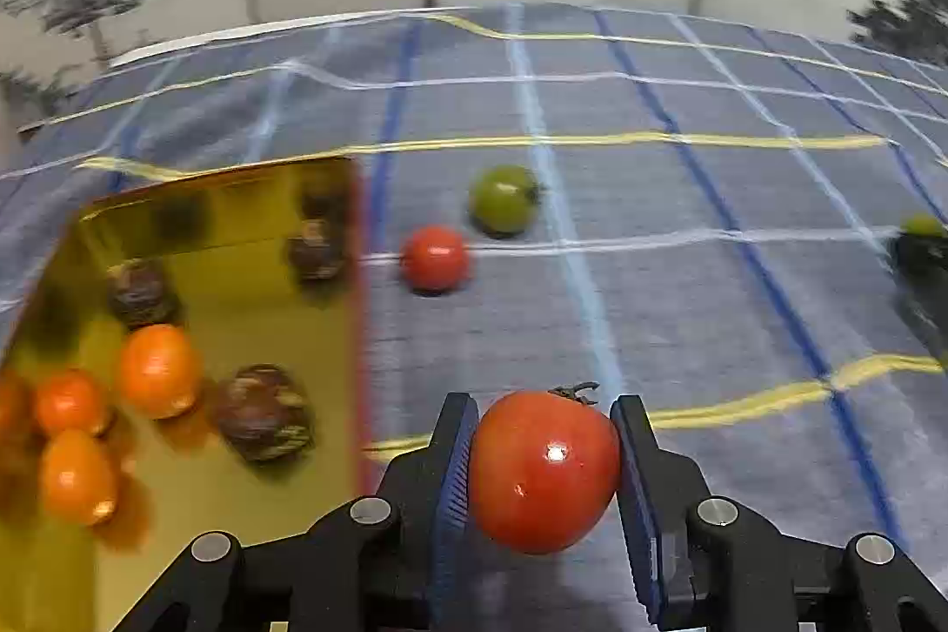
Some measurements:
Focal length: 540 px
Query: Would a ruler show the green tomato located at (x=506, y=193) as wider than 6 centimetres?
Result: No
Query: Please compute the straight-line distance between the green tomato located at (x=506, y=193) and the plaid cloth located at (x=729, y=178). Round it.
Result: 16 centimetres
Query: Of the plaid cloth located at (x=729, y=178) and the green tomato located at (x=506, y=193), which lies nearer to the camera?
Result: The green tomato
